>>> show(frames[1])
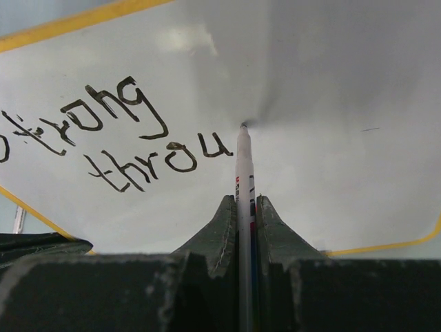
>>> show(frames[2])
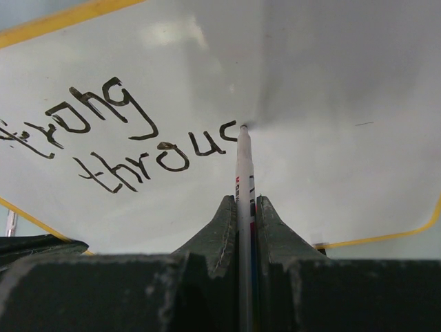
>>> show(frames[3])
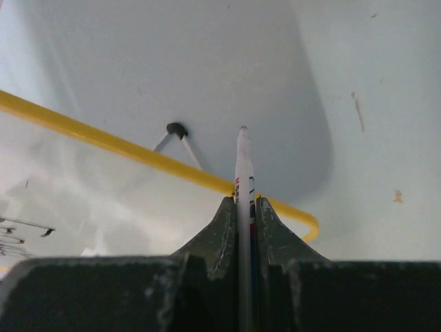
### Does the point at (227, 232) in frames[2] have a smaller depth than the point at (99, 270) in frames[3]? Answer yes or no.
no

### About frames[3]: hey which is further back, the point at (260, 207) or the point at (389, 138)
the point at (389, 138)

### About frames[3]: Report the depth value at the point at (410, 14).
~14.0 cm

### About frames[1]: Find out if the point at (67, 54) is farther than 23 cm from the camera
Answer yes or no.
no

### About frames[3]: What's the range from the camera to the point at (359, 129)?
~17.6 cm

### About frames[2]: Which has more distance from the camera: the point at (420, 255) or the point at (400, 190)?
the point at (420, 255)

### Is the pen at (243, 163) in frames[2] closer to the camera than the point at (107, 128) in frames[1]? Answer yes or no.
yes

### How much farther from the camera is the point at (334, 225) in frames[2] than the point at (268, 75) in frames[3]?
6.4 cm

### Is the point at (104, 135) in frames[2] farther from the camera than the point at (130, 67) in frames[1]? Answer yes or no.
yes

